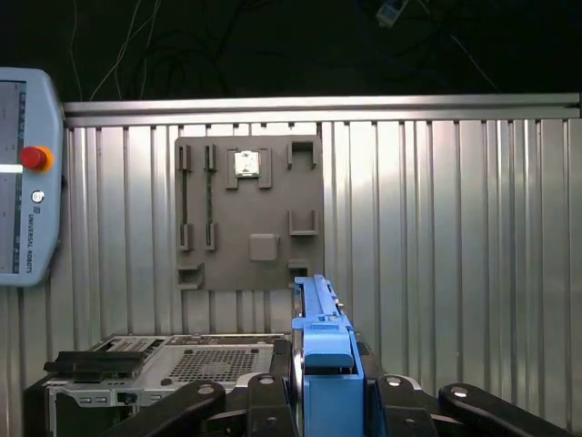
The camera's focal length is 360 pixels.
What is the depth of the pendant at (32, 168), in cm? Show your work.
Physical size ≈ 29.5 cm
Edges: (32, 68), (32, 286)
Size in pixels = 286 - 68 = 218 px
Distance = focal length · physical size / size in pixels = 360 · 29.5 / 218 = 48.7 cm
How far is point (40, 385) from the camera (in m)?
0.354
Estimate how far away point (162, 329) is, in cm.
52.1
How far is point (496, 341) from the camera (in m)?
0.524
